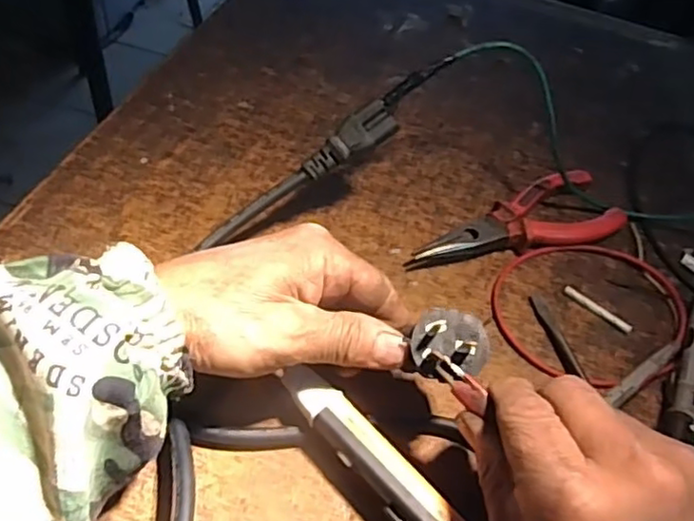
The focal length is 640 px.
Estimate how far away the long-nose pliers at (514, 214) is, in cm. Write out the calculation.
Edges: (411, 256), (626, 222)
Physical span across the view ≈ 13.9 cm
Span in the image = √((626 - 411)² + (256 - 222)²) = 218 px
Depth = focal length × physical span / span in the image = 640 × 13.9 / 218 = 40.8 cm
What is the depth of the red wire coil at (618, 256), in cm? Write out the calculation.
Edges: (492, 318), (688, 318)
Physical span across the view ≈ 11.7 cm
Span in the image = 688 - 492 = 196 px
Depth = focal length × physical span / span in the image = 640 × 11.7 / 196 = 38.2 cm
